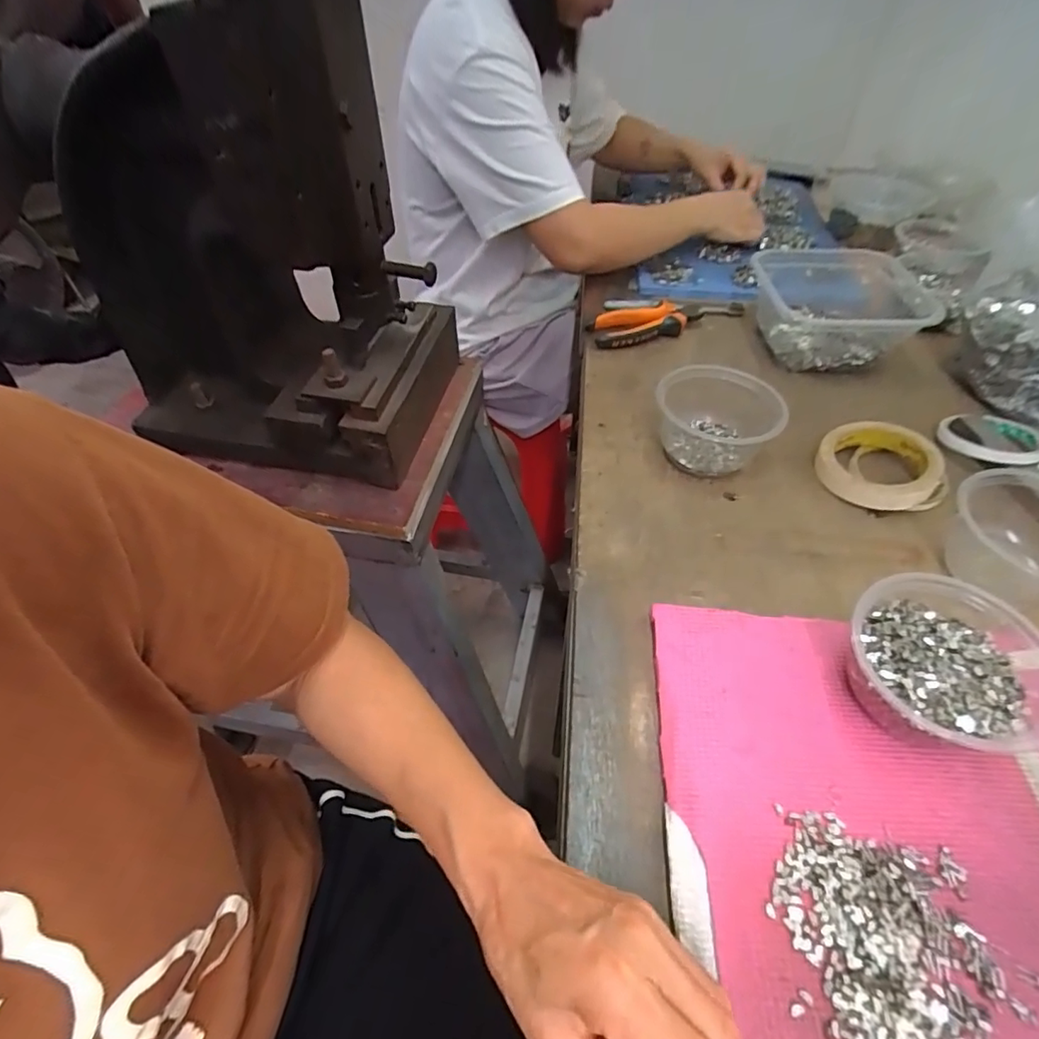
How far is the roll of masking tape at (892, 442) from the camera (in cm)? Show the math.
Edges: (814, 466), (945, 466)
Real span ≈ 12.2 cm
Span in pixels = 945 - 814 = 131 px
Focal length ≈ 550 px
Depth = focal length · real span / span in pixels = 550 · 12.2 / 131 = 51.2 cm
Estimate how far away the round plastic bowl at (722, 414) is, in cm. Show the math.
Edges: (657, 417), (788, 417)
Real span ≈ 12.6 cm
Span in pixels = 788 - 657 = 131 px
Depth = focal length · real span / span in pixels = 550 · 12.6 / 131 = 52.9 cm
